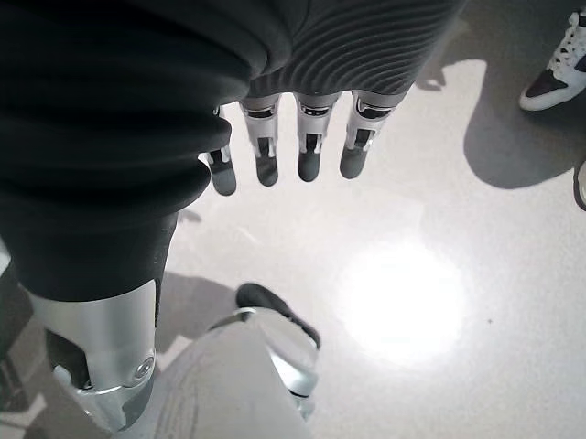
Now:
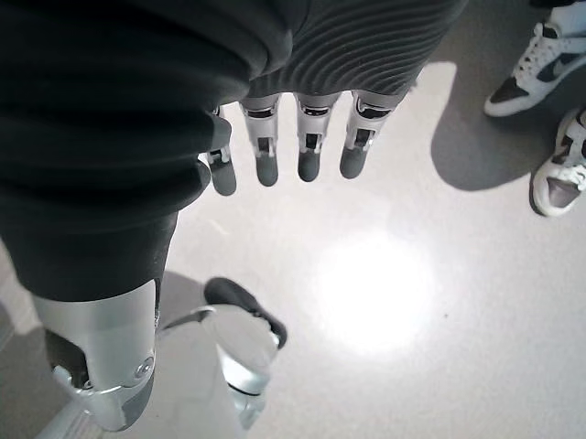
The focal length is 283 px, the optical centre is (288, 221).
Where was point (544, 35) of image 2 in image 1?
[580, 24]
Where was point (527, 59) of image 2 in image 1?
[564, 50]
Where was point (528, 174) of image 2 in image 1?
[572, 169]
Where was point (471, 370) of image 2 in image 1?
[519, 380]
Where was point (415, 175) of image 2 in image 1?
[448, 174]
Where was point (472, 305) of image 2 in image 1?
[518, 310]
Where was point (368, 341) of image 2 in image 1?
[405, 348]
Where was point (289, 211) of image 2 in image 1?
[318, 215]
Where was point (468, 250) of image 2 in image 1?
[510, 251]
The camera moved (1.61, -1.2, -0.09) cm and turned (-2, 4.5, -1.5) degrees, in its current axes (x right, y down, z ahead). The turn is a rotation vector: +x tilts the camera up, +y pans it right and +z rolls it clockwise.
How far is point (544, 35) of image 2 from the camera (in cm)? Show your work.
Match in image 1: (580, 24)
Lens distortion: too large to triangulate
Depth ≈ 53.6 cm
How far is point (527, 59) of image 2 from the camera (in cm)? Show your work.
Match in image 1: (564, 50)
Lens distortion: small
With the camera's turn undone = (564, 50) rotated by (2, -4.5, 1.5) degrees = (533, 56)
Disparity in x = 533 - 527 = 6 px, too small to triangulate
Depth ≈ 58.5 cm
